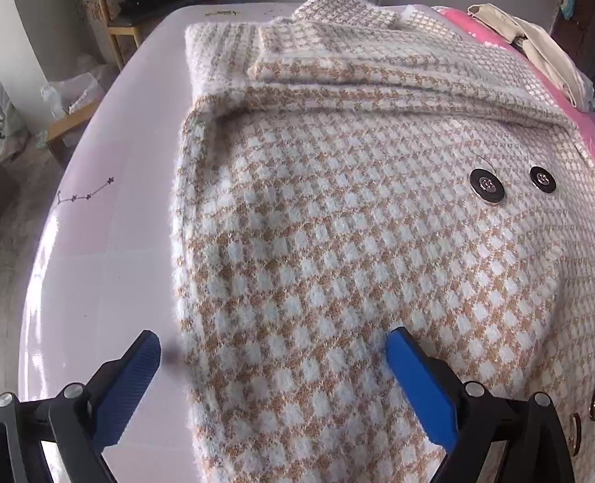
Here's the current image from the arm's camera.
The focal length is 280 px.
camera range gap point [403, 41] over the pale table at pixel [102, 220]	0.079 m
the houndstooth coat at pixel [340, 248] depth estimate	0.124 m
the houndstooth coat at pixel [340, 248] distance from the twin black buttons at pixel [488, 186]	0.107 m
